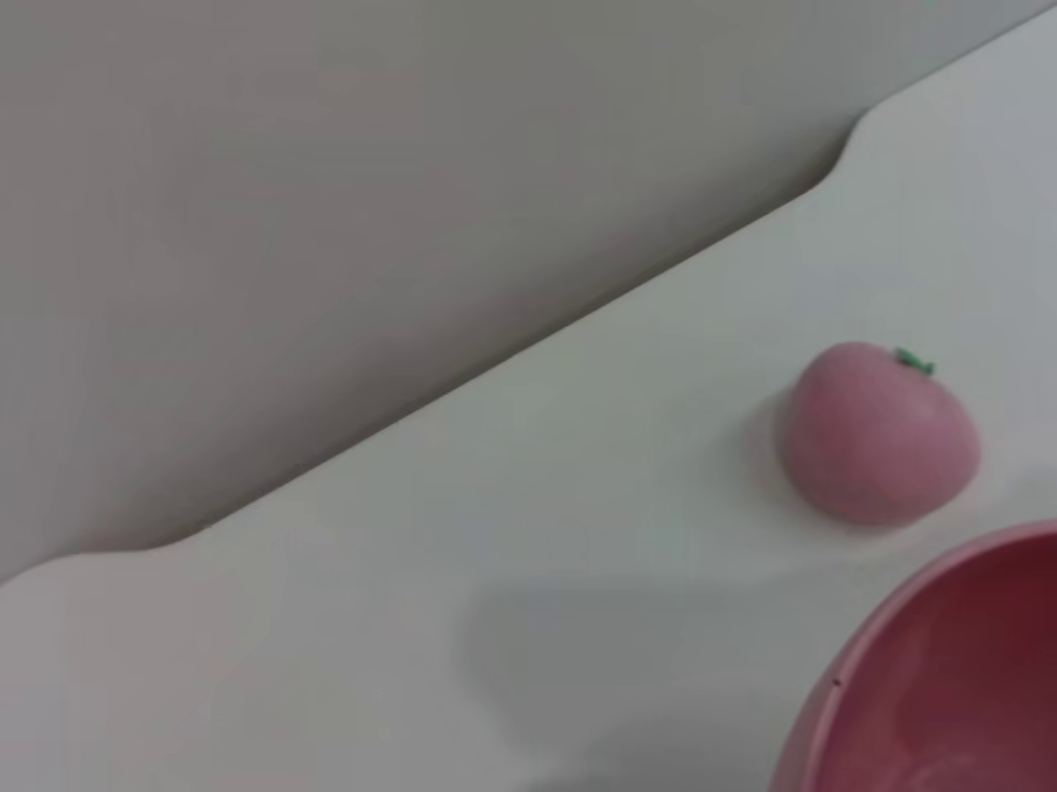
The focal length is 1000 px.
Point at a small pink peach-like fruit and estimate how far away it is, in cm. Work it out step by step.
Location: (879, 434)
Edge pixels: (792, 394), (957, 493)
Size in the image = √((957 − 792)² + (493 − 394)²) = 192 px
Actual size ≈ 6.2 cm
Distance = focal length × actual size ÷ size in the image = 1000 × 6.2 ÷ 192 = 32.3 cm
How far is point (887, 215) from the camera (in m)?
0.435
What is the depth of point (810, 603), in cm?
33.5
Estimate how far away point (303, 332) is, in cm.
38.0
